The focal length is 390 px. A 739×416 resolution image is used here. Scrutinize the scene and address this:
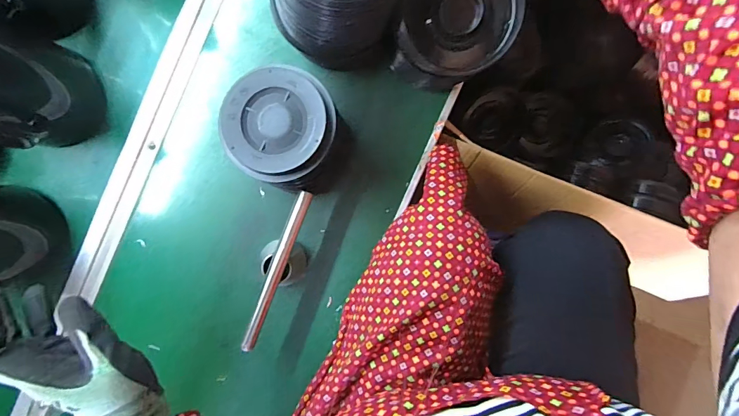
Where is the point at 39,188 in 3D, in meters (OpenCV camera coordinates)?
(-0.438, -0.026, 0.523)

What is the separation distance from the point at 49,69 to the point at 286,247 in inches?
14.05

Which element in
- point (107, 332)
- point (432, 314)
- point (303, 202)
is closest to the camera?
point (107, 332)

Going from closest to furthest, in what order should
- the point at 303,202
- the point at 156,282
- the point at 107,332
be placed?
the point at 107,332, the point at 303,202, the point at 156,282

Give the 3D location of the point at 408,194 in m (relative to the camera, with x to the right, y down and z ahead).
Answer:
(0.053, -0.019, 0.535)

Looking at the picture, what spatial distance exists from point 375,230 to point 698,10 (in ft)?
1.25

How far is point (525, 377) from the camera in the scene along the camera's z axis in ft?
1.09

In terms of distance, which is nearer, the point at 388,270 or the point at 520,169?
the point at 388,270

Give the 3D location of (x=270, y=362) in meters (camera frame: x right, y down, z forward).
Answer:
(-0.137, 0.214, 0.544)

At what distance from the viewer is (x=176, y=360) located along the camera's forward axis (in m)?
0.54

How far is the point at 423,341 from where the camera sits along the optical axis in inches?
16.72

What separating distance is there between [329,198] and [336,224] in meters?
0.04

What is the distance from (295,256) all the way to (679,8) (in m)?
0.45

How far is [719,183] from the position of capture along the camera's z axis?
246mm

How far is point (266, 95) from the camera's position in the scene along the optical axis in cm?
41.1

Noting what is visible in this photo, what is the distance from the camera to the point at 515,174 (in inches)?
22.78

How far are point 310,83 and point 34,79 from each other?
1.080 feet

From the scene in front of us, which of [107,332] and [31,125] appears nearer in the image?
[107,332]

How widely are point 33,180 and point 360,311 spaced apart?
0.47 m

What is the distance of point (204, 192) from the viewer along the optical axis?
0.53m

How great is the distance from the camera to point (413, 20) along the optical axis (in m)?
0.42

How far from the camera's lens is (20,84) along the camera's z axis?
0.43m

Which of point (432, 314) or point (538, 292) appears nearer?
point (432, 314)
